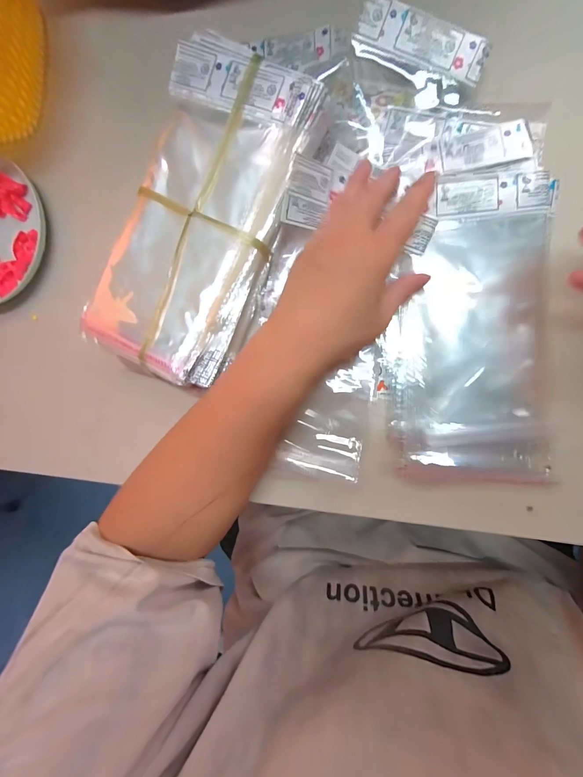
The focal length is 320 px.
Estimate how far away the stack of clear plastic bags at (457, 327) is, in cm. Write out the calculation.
Edges: (467, 176), (461, 481)
Physical size ≈ 24.2 cm
Apparent size = sqrt((467 - 461)^2 + (481 - 176)^2) = 305 px
Depth = focal length * physical size / apparent size = 320 * 24.2 / 305 = 25.4 cm
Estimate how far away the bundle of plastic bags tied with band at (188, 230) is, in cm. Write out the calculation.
Edges: (256, 56), (145, 372)
Physical size ≈ 27.8 cm
Apparent size = sqrt((256 - 145)^2 + (372 - 56)^2) = 335 px
Depth = focal length * physical size / apparent size = 320 * 27.8 / 335 = 26.6 cm
